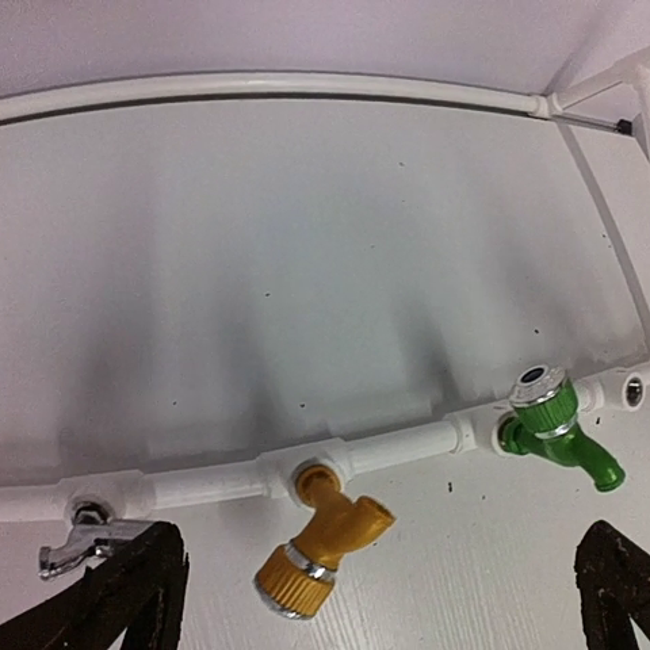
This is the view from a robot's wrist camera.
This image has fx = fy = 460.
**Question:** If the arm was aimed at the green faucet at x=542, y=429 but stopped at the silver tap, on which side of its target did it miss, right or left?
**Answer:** Left.

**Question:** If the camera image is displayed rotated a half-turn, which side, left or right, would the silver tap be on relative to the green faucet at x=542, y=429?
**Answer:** Right.

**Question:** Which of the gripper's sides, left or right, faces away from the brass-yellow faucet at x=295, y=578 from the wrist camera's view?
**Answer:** Right.

